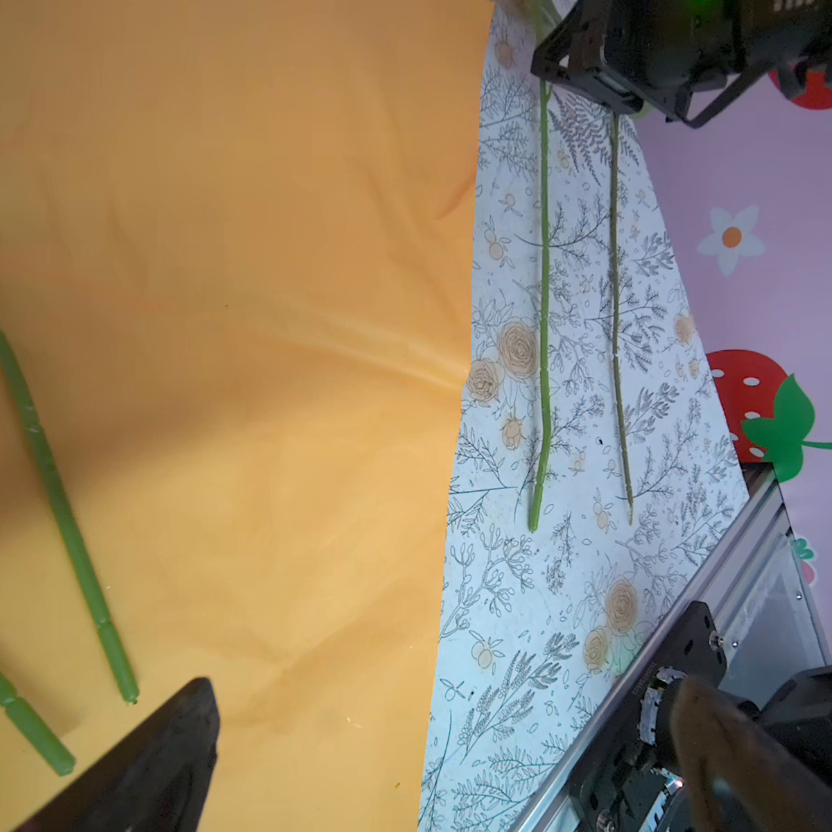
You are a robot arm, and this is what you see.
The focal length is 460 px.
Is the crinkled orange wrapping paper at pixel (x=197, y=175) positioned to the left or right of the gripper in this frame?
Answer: Left!
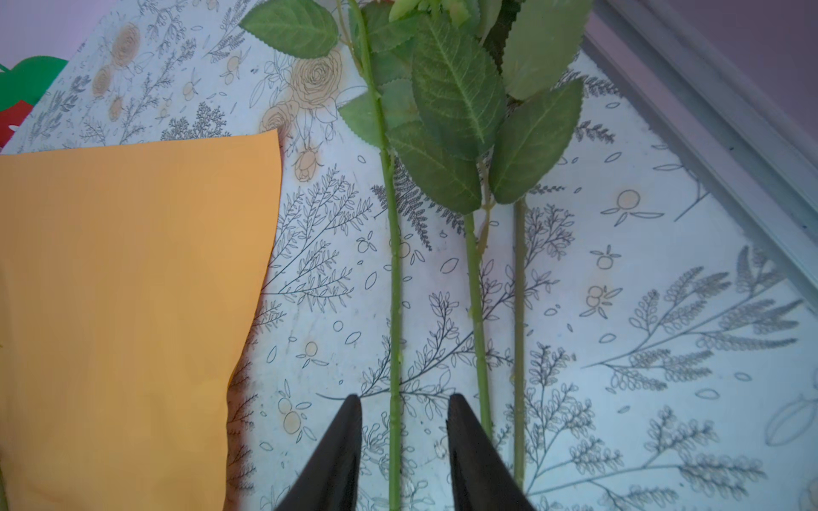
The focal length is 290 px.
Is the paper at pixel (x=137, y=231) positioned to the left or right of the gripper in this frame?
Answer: Left!
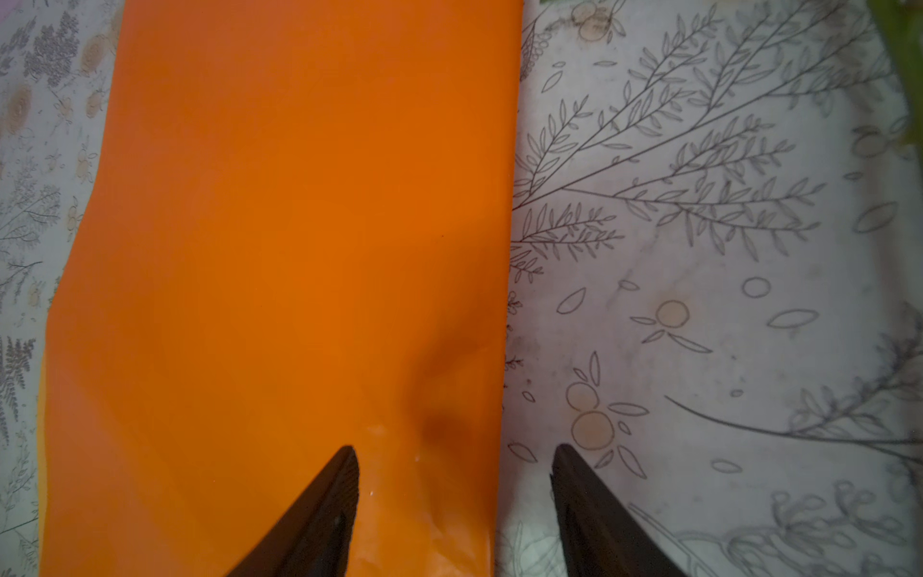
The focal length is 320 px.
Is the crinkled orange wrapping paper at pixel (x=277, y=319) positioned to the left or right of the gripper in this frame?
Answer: Left!
